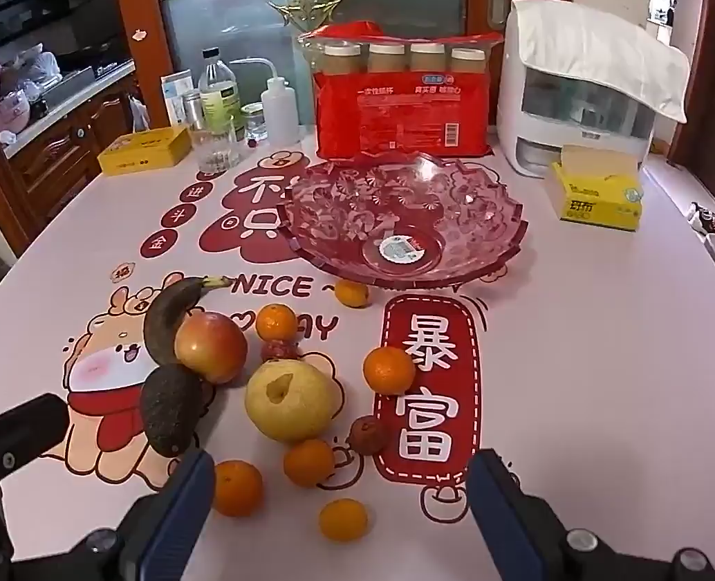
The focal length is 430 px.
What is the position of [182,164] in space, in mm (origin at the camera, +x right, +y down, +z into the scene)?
(-323, -245, 722)

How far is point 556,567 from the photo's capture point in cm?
6.6

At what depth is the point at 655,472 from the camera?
0.29m

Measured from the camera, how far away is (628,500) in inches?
10.79

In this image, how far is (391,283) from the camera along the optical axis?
0.37 metres

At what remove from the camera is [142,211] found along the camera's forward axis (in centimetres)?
61.0

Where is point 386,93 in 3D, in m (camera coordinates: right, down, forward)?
(0.045, -0.303, 0.597)

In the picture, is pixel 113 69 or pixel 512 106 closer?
pixel 512 106

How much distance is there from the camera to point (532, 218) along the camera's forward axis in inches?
21.88

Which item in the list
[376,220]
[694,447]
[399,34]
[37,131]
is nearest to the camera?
[694,447]

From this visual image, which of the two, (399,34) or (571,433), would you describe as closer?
(571,433)

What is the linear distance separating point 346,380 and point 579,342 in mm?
247

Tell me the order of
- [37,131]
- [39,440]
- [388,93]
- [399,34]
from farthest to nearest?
[37,131], [399,34], [388,93], [39,440]

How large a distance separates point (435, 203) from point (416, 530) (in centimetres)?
39.9

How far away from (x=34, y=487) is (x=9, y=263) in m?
1.38

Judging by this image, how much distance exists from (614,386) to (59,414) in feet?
1.43

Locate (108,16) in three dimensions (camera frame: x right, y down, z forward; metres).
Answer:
(-1.279, -1.521, 1.618)

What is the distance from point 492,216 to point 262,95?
1.509ft

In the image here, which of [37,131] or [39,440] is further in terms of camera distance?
[37,131]

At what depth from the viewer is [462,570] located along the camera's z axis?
25.0 cm

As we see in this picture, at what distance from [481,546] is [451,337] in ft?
0.66

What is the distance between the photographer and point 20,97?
1.07m

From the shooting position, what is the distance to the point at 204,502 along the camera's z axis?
0.328 ft
